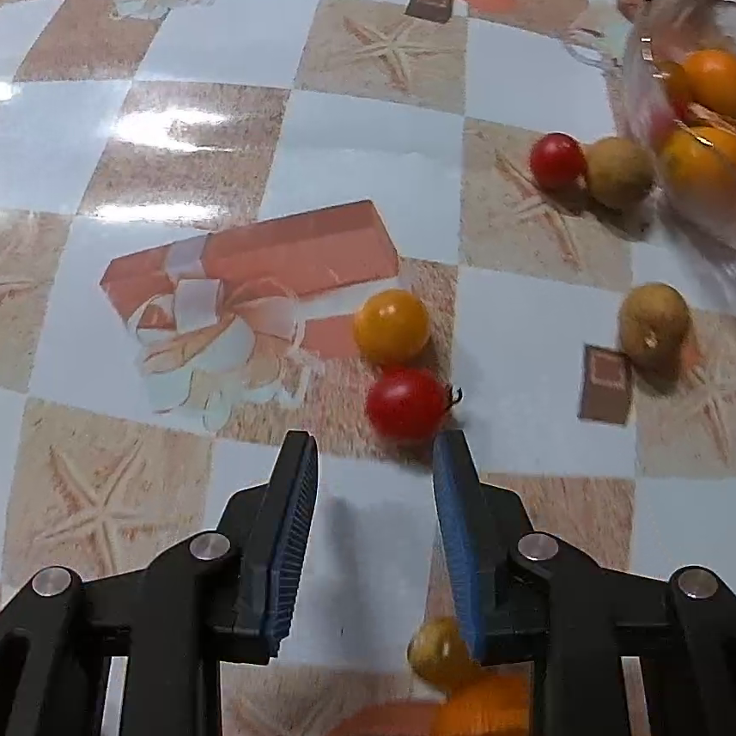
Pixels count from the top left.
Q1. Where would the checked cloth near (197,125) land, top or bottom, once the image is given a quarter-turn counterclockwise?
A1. bottom

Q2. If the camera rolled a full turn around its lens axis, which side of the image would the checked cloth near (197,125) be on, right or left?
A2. left

